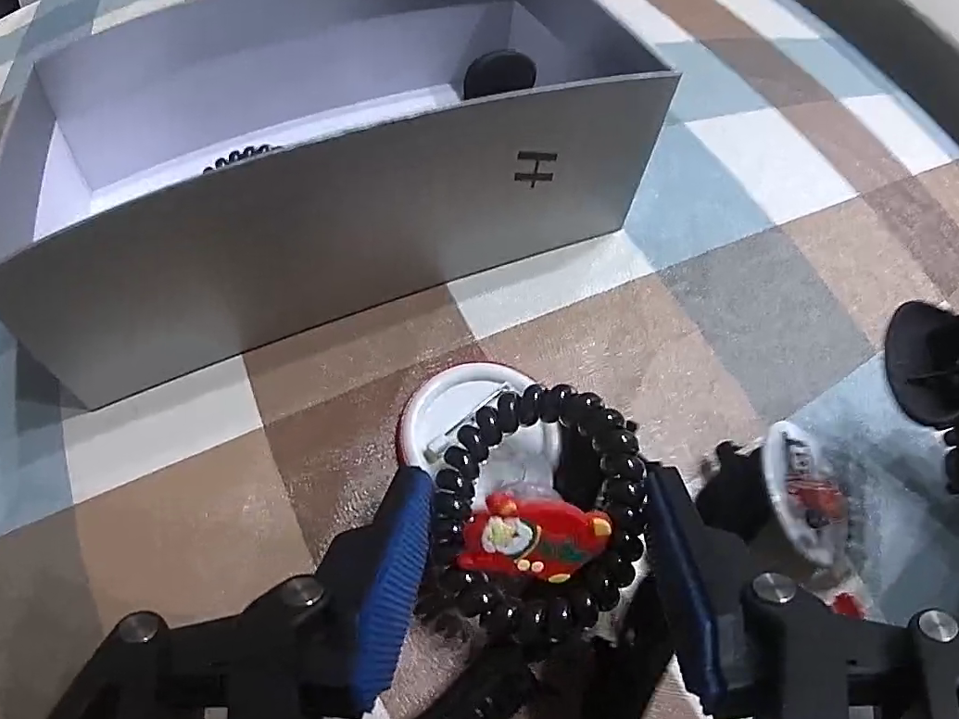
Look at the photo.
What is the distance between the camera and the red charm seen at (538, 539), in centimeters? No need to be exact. 11 cm
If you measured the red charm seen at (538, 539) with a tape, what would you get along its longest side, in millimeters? 29 mm
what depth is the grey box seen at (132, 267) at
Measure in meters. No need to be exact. 0.10 m
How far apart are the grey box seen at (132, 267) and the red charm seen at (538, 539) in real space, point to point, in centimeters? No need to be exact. 11 cm
